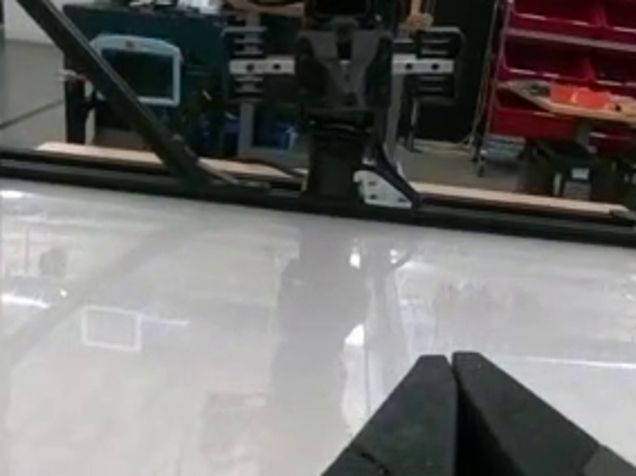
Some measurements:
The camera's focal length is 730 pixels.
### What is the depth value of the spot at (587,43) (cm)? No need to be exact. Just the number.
354

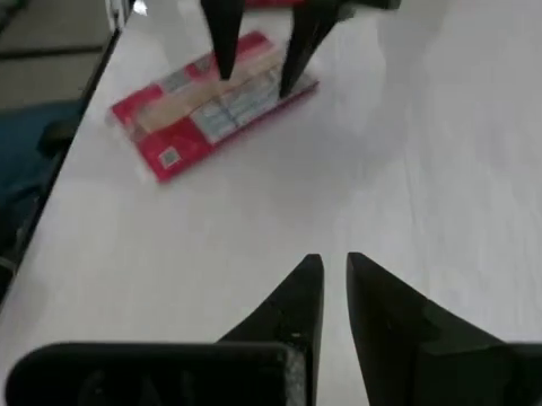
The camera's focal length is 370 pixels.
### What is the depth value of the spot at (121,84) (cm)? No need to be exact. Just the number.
37

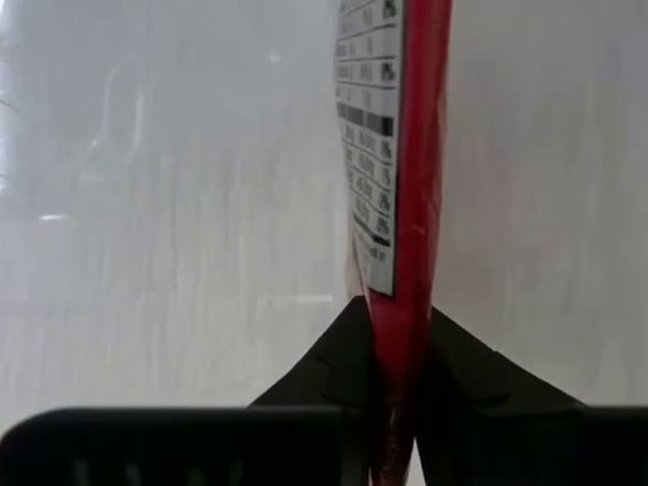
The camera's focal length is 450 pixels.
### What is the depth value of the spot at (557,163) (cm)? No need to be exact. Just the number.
18

